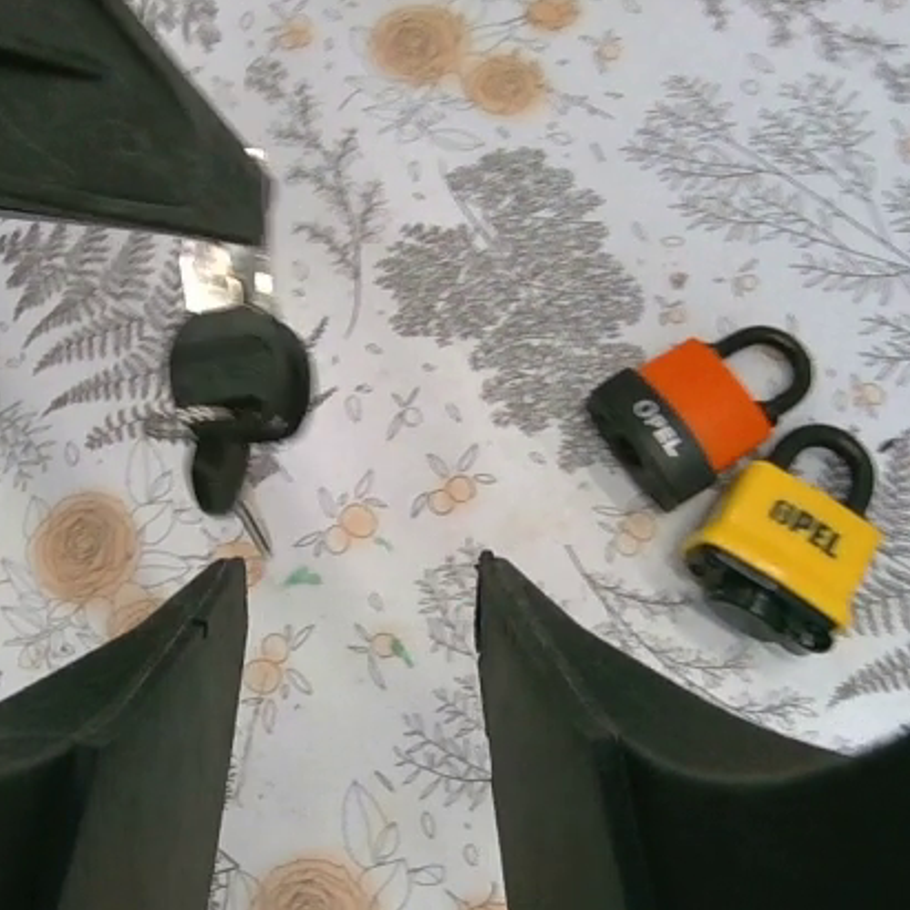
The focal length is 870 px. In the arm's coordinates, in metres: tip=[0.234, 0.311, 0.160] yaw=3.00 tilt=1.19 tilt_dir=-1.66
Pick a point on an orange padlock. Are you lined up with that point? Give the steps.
Orange padlock: at (680, 417)
Spot straight below the gripper: (418, 660)
Gap right in the image ≈ 0.085 m
Gap up in the image ≈ 0.072 m
Image right, in the arm's axes = (cos(yaw), sin(yaw)) = (cos(3.00), sin(3.00)) = (-0.990, 0.141)
Image up, in the arm's axes = (-sin(yaw), cos(yaw)) = (-0.141, -0.990)
Move = gap right × image right + gap up × image up = 0.085 × (-0.990, 0.141) + 0.072 × (-0.141, -0.990) = (-0.094, -0.059) m
Target = tip + move = (0.234, 0.311) + (-0.094, -0.059) = (0.140, 0.252) m
Length of the move = √((-0.094)² + (-0.059)²) = 0.111 m
Lined up (within 0.02 m)? 0.111 ≥ 0.02, so no
